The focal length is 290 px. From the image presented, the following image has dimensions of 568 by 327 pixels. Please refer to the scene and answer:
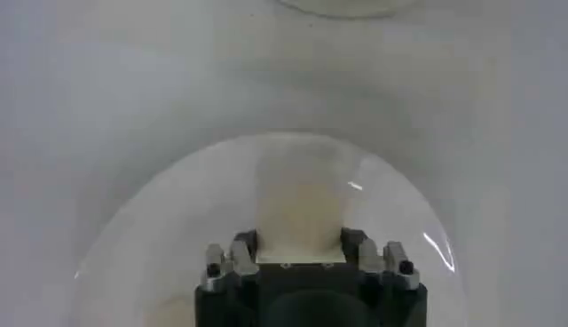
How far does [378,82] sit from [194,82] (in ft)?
0.521

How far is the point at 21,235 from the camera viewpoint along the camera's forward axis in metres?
0.207

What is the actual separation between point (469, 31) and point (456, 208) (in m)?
0.171

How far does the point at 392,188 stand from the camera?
23.0 centimetres

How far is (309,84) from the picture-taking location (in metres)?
0.248

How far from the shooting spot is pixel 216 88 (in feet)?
0.766

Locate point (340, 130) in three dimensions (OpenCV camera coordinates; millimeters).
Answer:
(47, -33, 252)

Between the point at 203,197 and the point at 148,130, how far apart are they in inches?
2.72

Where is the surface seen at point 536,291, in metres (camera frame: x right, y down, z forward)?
(0.250, 0.123, 0.286)

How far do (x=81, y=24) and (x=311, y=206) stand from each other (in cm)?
22.0

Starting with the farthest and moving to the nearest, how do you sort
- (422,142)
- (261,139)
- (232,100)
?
(422,142)
(232,100)
(261,139)

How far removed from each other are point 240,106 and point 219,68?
0.034 metres

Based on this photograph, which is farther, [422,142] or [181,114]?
[422,142]

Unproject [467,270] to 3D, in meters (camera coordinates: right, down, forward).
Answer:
(0.172, 0.097, 0.272)

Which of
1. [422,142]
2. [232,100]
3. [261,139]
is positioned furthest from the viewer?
[422,142]

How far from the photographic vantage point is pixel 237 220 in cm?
22.6

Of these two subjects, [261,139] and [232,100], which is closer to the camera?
[261,139]

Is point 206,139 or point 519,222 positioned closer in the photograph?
point 206,139

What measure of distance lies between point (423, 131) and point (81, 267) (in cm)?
30.5

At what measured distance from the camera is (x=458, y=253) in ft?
0.887

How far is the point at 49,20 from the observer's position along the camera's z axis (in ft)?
0.699

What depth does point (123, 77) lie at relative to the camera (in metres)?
0.221

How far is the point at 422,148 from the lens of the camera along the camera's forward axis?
0.872 feet
